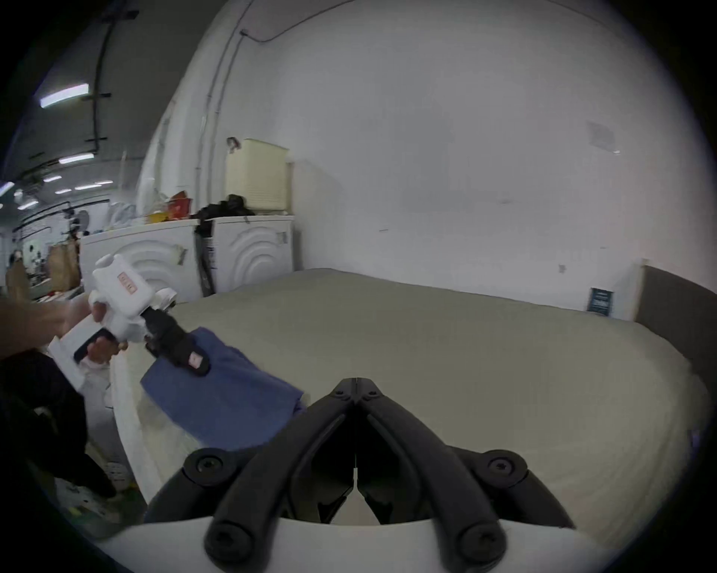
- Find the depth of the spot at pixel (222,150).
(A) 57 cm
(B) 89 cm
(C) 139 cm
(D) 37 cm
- (C)
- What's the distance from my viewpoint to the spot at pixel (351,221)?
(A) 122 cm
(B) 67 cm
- (A)
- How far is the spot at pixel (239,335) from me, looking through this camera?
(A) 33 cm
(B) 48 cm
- (B)
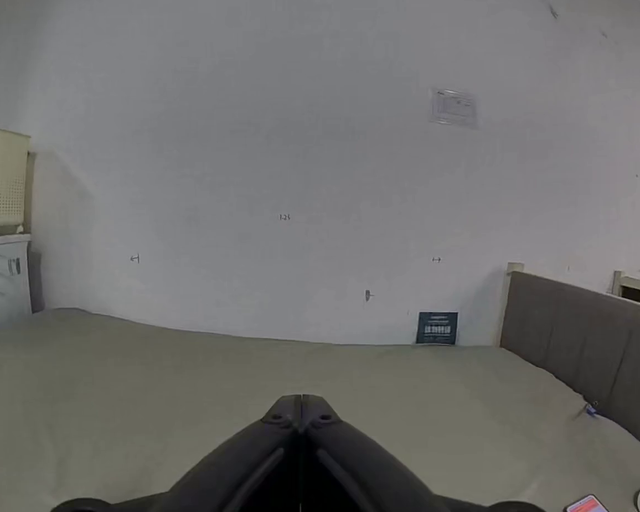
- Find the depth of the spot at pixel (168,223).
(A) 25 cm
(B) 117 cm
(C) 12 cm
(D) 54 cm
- (B)
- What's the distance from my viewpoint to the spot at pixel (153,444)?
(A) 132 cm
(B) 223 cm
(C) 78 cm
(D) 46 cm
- (D)
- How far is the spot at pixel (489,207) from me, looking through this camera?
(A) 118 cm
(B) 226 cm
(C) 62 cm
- (A)
